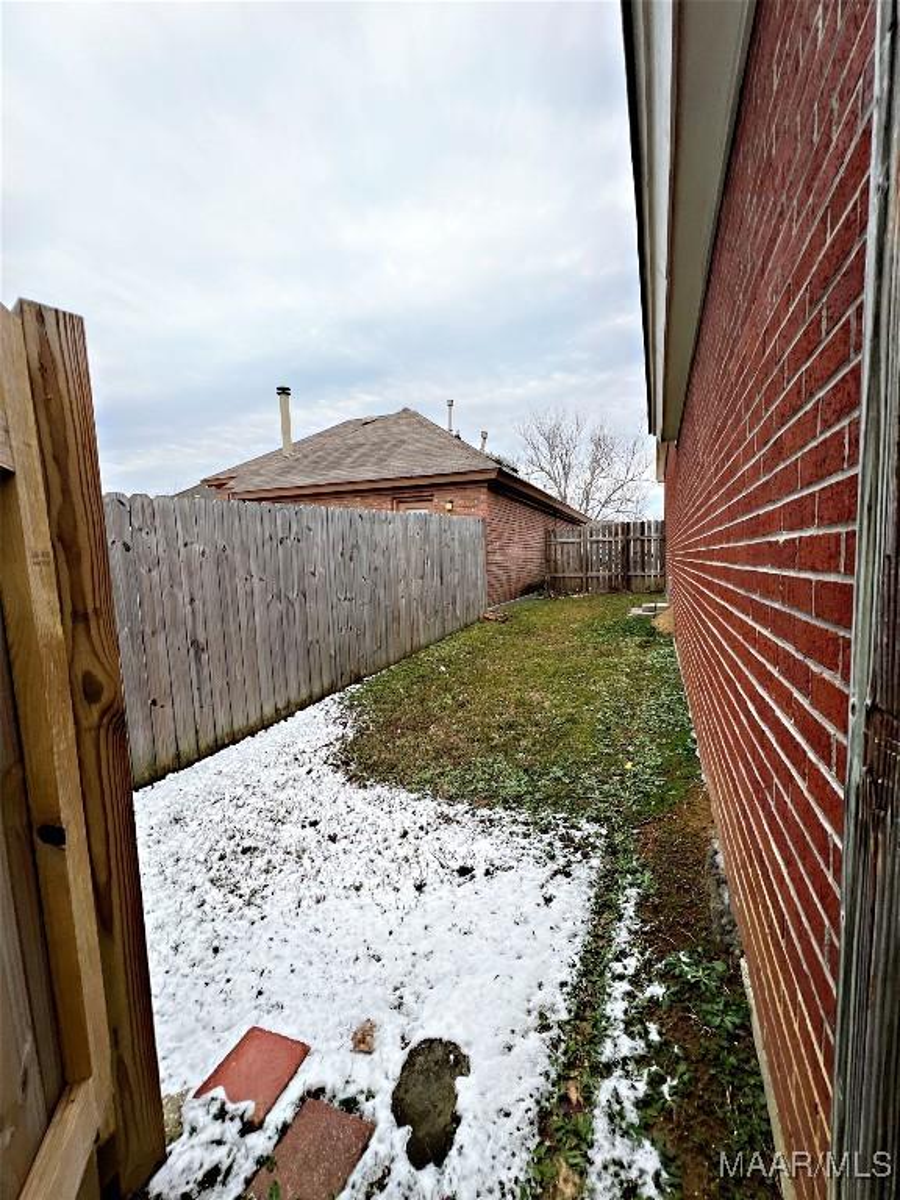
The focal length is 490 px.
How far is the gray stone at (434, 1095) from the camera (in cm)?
142.3
